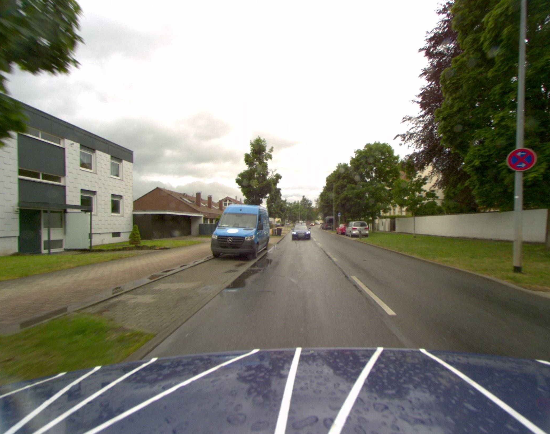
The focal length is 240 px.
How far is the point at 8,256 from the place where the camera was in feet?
40.7

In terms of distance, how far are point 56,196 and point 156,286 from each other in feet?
40.1

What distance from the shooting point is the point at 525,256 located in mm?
8269

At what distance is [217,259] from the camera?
1119 centimetres

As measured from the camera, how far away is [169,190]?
36769 mm

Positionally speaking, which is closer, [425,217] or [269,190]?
[269,190]

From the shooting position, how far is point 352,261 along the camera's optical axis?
10125mm

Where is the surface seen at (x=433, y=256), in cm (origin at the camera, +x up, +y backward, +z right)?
(-172, -971, 691)

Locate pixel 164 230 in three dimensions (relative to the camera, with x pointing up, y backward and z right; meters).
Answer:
(-1.23, -22.15, -9.46)

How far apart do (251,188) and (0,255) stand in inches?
488

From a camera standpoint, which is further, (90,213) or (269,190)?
(90,213)

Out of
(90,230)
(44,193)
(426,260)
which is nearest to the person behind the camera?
(426,260)

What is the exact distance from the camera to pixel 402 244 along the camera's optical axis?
15.1 m

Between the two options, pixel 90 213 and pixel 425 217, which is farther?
pixel 425 217

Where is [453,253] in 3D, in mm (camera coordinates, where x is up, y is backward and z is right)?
(-1664, -10116, 8221)

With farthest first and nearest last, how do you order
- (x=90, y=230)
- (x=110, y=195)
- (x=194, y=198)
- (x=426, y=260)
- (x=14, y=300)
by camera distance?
(x=194, y=198), (x=110, y=195), (x=90, y=230), (x=426, y=260), (x=14, y=300)

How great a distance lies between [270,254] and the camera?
13619mm

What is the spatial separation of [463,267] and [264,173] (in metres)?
13.4

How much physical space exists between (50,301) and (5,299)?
109 centimetres

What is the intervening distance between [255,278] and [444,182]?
18.1 metres

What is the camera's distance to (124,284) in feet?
22.3

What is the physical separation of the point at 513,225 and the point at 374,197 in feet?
43.4

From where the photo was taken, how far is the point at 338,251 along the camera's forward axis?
45.2ft
